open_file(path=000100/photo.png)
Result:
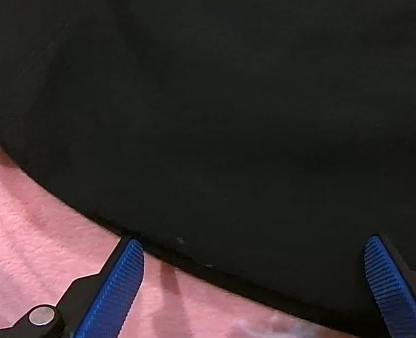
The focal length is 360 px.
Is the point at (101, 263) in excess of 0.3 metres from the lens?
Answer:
no
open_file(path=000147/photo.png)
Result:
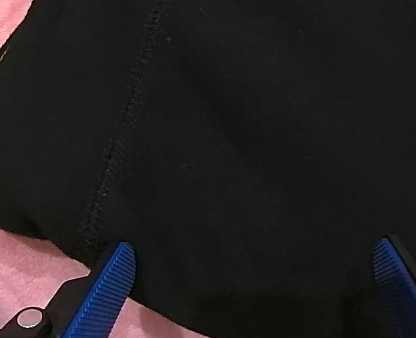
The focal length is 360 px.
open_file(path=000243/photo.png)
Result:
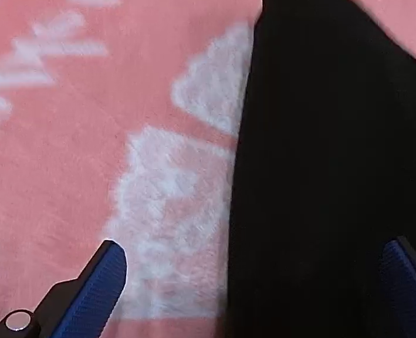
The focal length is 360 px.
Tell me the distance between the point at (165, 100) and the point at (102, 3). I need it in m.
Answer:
Roughly 0.079 metres.
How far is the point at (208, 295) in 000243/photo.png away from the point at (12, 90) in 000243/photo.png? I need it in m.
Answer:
Somewhere around 0.131 metres.
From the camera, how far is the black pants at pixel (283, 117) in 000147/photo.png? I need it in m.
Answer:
It's about 0.136 metres away.
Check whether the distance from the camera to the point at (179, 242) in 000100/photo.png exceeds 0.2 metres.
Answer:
no
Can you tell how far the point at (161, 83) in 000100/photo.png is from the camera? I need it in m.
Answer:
About 0.148 metres.
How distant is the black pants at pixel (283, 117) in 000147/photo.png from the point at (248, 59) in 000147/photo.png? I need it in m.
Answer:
It comes to 0.027 metres.
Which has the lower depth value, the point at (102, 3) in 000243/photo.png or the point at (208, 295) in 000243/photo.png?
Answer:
It looks like the point at (208, 295) in 000243/photo.png is nearer.
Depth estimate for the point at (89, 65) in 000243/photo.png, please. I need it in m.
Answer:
Estimated at 0.176 metres.
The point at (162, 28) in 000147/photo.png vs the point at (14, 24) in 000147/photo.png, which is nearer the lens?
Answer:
The point at (162, 28) in 000147/photo.png is closest.
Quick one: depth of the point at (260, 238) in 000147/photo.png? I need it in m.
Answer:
Roughly 0.131 metres from the viewpoint.
